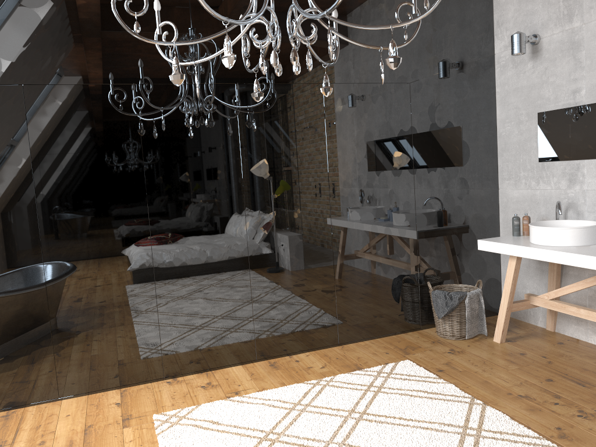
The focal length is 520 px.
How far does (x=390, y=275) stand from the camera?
162 inches

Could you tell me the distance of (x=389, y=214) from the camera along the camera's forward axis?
408 cm

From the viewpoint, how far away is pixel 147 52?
3.37m

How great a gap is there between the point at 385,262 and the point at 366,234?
28cm

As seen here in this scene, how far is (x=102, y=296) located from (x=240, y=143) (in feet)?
4.53

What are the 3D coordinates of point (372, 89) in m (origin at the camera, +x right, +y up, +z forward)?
(0.57, 1.02, 3.95)

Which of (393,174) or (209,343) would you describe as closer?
(209,343)

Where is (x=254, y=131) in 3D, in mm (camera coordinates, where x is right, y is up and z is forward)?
(-307, 653, 3654)

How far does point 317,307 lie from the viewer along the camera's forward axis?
3.92 metres

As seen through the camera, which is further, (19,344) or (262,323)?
(262,323)

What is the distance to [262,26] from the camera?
3.62 metres

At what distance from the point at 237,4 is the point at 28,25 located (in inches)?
52.3

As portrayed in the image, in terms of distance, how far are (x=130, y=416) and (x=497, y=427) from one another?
204cm

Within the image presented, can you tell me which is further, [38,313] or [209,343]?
[209,343]

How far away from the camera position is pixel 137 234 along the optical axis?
11.2ft

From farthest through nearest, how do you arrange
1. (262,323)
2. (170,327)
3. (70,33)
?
(262,323) → (170,327) → (70,33)

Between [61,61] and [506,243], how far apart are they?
10.4 ft

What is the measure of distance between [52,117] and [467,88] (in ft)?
10.3

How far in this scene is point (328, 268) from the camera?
393cm

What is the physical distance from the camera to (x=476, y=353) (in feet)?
12.0

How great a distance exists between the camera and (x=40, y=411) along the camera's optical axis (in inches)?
126

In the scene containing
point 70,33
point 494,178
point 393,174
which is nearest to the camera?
point 70,33

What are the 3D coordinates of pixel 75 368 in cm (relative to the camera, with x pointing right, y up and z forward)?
(-144, -94, 335)
